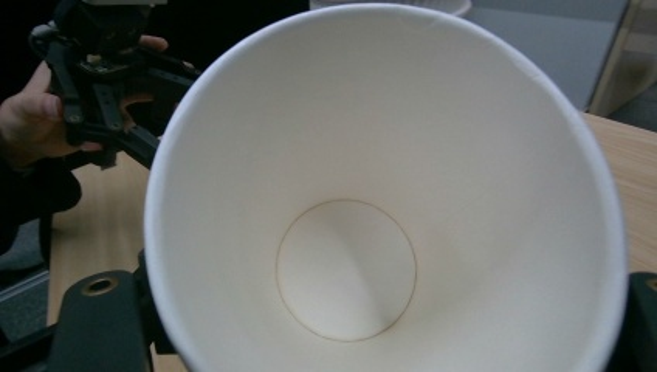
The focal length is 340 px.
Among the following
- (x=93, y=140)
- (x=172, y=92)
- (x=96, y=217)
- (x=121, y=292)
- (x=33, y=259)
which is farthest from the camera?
(x=33, y=259)

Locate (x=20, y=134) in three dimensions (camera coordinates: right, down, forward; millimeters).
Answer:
(-254, -44, 277)

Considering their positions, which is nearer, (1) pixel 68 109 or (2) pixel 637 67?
(1) pixel 68 109

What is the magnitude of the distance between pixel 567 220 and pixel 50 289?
15.43 inches

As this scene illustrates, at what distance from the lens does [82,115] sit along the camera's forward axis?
0.735 ft

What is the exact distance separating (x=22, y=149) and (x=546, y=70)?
1.654m

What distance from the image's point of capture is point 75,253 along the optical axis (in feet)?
1.104

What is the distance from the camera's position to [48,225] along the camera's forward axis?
38.2cm

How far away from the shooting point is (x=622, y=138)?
0.361m

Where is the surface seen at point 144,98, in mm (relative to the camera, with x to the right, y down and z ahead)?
(-150, -73, 276)

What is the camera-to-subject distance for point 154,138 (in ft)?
0.743

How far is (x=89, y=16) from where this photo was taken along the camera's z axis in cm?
22.2

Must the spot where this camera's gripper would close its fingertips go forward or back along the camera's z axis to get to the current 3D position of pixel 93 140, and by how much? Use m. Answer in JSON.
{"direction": "forward", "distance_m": 0.110}

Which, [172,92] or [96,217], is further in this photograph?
[96,217]

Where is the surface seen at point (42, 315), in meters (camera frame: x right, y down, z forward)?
(-0.901, 0.408, 1.058)

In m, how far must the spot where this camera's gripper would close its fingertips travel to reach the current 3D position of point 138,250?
0.297

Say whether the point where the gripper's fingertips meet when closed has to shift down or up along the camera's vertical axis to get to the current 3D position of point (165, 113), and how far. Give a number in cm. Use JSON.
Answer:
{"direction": "up", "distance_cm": 7.1}

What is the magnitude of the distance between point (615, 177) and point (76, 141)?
0.453 meters

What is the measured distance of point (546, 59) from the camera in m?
1.355

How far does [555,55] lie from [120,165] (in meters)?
1.549

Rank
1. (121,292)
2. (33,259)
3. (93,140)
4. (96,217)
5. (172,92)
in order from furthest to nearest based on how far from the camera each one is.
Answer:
(33,259) → (96,217) → (172,92) → (93,140) → (121,292)

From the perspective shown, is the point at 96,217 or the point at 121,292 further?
the point at 96,217

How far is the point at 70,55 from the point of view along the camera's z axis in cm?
23.6

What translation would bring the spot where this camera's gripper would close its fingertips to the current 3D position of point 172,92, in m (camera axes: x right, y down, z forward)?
(-0.137, -0.087, 0.165)

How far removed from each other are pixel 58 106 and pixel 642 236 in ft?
1.508

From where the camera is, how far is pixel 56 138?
0.290 m

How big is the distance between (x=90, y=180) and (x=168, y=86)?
10.27 inches
